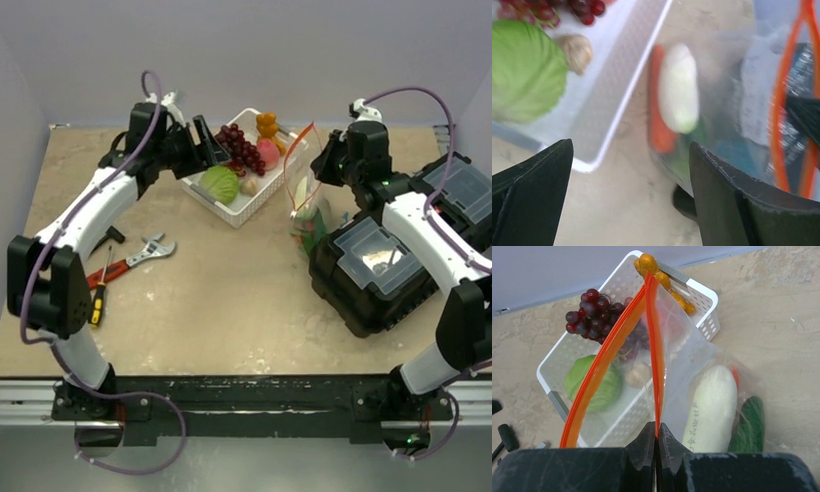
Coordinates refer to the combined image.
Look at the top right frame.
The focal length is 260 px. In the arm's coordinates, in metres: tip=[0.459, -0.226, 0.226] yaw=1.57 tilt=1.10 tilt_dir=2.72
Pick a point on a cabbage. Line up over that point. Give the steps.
Cabbage: at (512, 71)
Where the gripper would land: (527, 137)
Offset right in the image ≈ -0.039 m
Offset up in the image ≈ 0.058 m
Image right, in the arm's axes = (cos(yaw), sin(yaw)) = (cos(1.57), sin(1.57)) = (0.001, 1.000)
Image up, in the arm's axes = (-sin(yaw), cos(yaw)) = (-1.000, 0.001)
Move = offset right × image right + offset up × image up = -0.039 × (0.001, 1.000) + 0.058 × (-1.000, 0.001) = (-0.058, -0.039) m
New position = tip + move = (0.459, -0.226) + (-0.058, -0.039) = (0.401, -0.265) m
Distance to move = √((-0.058)² + (-0.039)²) = 0.070 m
Already lined up (within 0.02 m)? 0.070 ≥ 0.02, so no
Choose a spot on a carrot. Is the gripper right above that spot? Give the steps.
Carrot: at (659, 119)
Where the gripper would land: (527, 137)
Offset right in the image ≈ 0.176 m
Offset up in the image ≈ 0.026 m
Image right, in the arm's axes = (cos(yaw), sin(yaw)) = (cos(1.57), sin(1.57)) = (0.001, 1.000)
Image up, in the arm's axes = (-sin(yaw), cos(yaw)) = (-1.000, 0.001)
Move = offset right × image right + offset up × image up = 0.176 × (0.001, 1.000) + 0.026 × (-1.000, 0.001) = (-0.026, 0.176) m
New position = tip + move = (0.459, -0.226) + (-0.026, 0.176) = (0.433, -0.050) m
Distance to move = √((-0.026)² + 0.176²) = 0.178 m
Lined up (within 0.02 m)? 0.178 ≥ 0.02, so no
